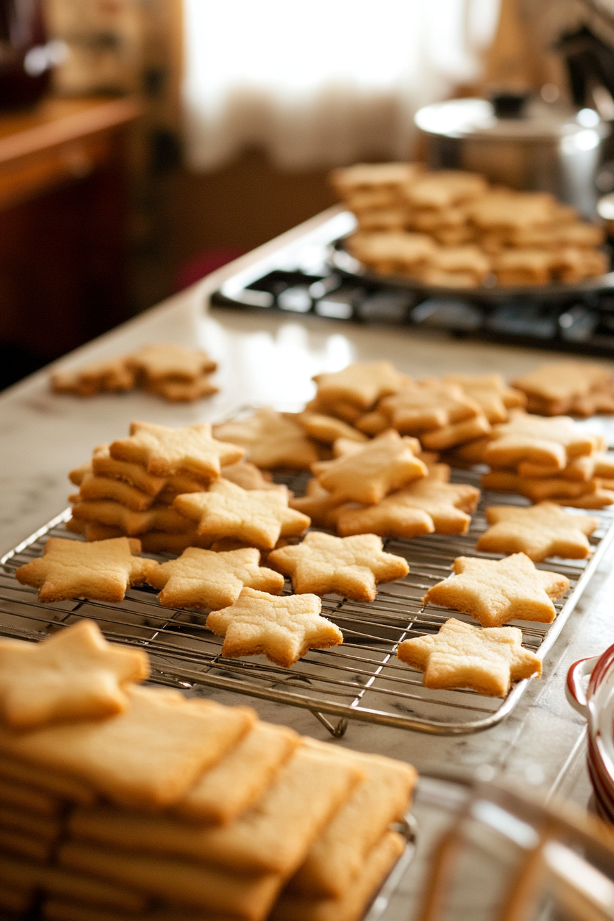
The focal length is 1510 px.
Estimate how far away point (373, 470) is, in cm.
88.3
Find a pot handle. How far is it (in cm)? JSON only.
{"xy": [575, 684], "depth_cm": 69.2}
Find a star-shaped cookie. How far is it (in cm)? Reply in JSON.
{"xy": [499, 591], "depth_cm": 78.2}
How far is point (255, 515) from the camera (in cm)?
84.2
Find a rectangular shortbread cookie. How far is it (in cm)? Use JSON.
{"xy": [249, 832], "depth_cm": 57.1}
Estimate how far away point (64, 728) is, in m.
0.601
